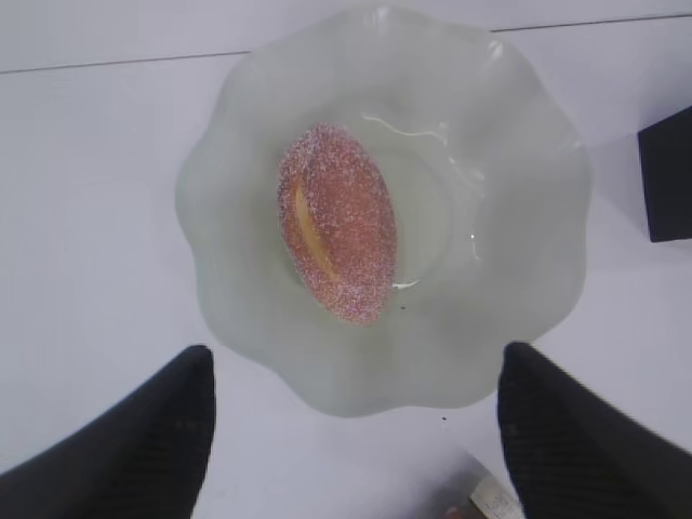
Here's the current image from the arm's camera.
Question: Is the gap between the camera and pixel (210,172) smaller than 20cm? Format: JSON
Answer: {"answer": false}

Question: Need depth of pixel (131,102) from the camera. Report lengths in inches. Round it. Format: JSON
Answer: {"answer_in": 13}

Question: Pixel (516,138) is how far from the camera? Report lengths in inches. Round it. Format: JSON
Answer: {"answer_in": 12}

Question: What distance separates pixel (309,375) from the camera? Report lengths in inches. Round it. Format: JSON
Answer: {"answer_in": 12}

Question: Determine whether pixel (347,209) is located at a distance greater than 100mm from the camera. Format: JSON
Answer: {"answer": true}

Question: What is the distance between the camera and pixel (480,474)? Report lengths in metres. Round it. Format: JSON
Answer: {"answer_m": 0.32}

